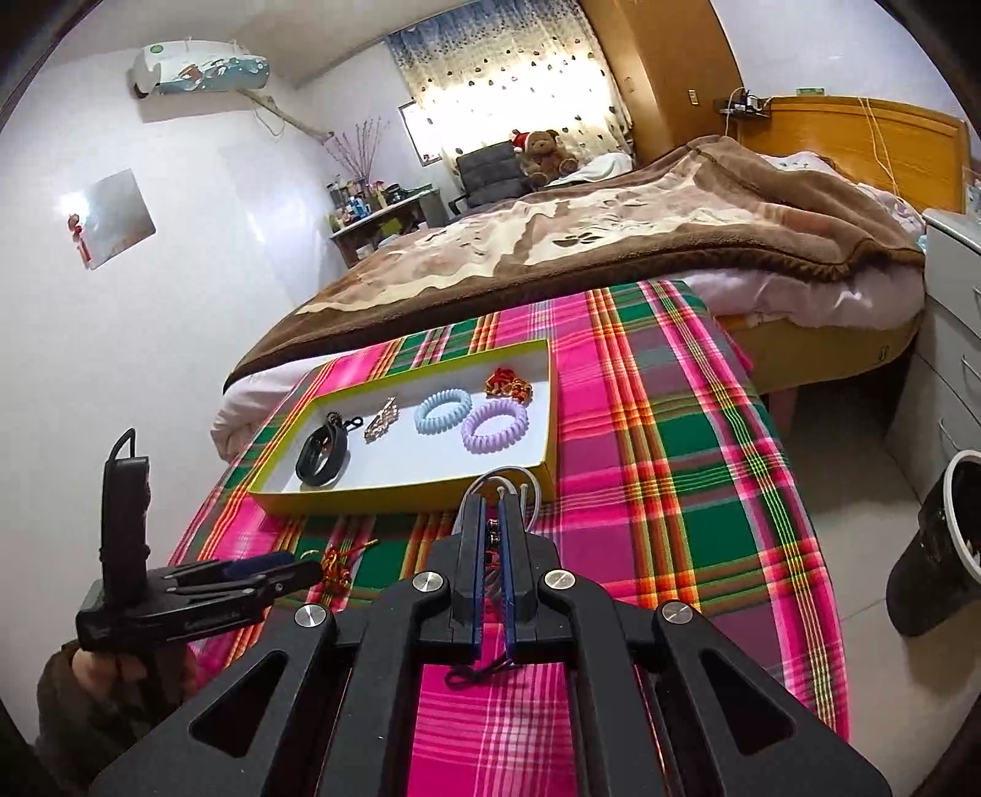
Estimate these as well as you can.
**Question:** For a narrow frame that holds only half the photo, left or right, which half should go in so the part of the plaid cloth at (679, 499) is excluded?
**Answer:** left

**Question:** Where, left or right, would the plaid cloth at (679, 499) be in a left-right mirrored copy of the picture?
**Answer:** left

